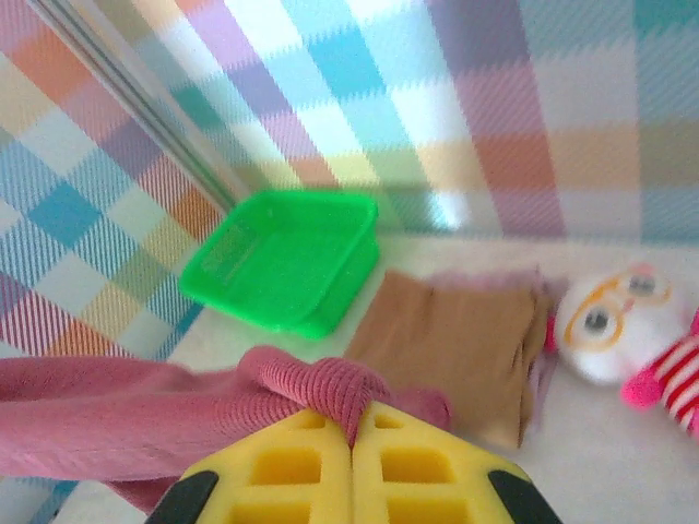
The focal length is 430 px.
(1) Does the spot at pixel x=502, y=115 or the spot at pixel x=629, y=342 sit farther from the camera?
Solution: The spot at pixel x=502, y=115.
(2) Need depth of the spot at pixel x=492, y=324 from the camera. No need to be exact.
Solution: 47 cm.
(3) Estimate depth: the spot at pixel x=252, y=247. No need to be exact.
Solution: 91 cm.
